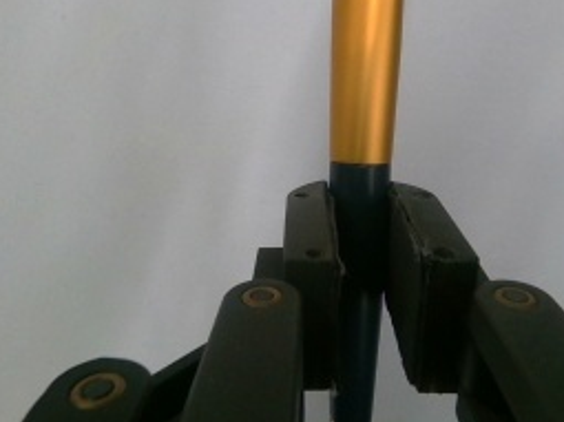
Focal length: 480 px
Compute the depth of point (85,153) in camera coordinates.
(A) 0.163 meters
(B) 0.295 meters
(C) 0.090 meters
A

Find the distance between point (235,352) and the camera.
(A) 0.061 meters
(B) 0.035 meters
A

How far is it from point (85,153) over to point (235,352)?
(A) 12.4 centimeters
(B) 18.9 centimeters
A

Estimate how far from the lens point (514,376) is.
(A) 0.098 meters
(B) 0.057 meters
B

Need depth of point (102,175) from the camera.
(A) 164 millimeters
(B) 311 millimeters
A

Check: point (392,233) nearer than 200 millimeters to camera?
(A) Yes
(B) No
A

